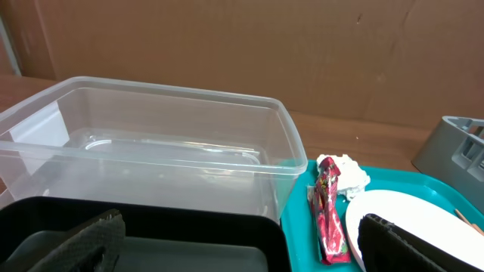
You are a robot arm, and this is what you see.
1. Lateral offset direction of the red wrapper relative to the TCP: left or right?
Right
2. how far do the fingers have to go forward to get to the red wrapper
[cm]
18.0 centimetres
